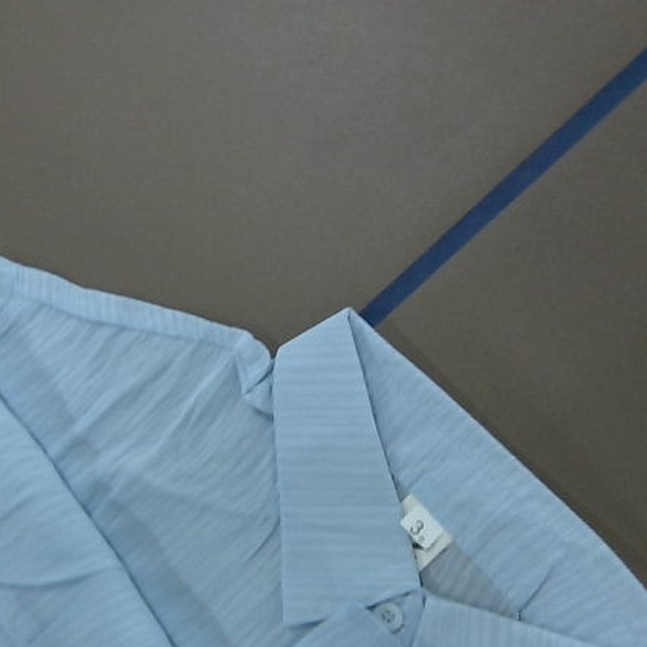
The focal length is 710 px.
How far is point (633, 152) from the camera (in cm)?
28.8
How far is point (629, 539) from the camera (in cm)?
27.0
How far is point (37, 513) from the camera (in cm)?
34.1
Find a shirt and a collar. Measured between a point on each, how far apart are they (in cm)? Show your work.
Shirt: at (120, 519), depth ≈ 32.9 cm
Collar: at (347, 554), depth ≈ 29.9 cm
Gap in the image plane ≈ 10.6 cm
Depth gap = 32.9 − 29.9 = 3.0 cm
Straight-line distance = √(gap in the image plane² + depth gap²) = √(10.6² + 3.0²) = 11.0 cm
